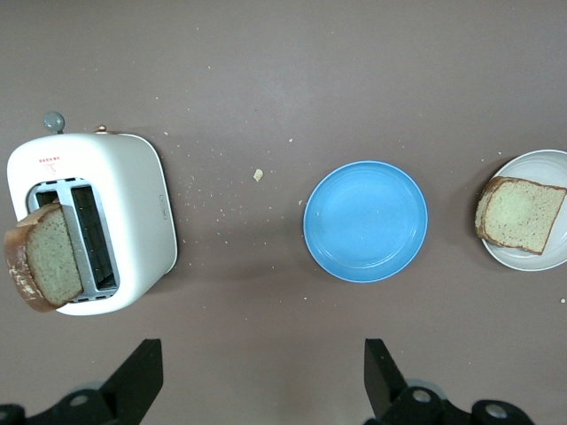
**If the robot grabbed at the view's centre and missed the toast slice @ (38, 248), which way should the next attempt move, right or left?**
Left.

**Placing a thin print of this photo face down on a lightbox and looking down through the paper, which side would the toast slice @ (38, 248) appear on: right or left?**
Right.

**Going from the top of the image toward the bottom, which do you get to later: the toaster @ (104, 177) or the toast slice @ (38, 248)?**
The toast slice.

